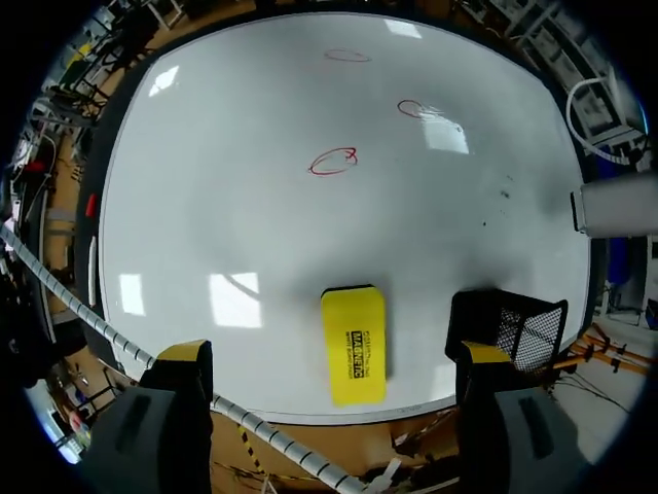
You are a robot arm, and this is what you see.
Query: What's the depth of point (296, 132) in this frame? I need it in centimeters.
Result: 18.7cm
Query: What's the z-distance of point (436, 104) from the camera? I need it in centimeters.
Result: 18.9cm
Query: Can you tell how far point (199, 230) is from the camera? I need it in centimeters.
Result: 18.4cm
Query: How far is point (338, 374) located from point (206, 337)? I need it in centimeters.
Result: 14.0cm
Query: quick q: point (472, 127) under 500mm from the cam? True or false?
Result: true
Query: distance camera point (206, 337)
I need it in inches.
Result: 7.3in
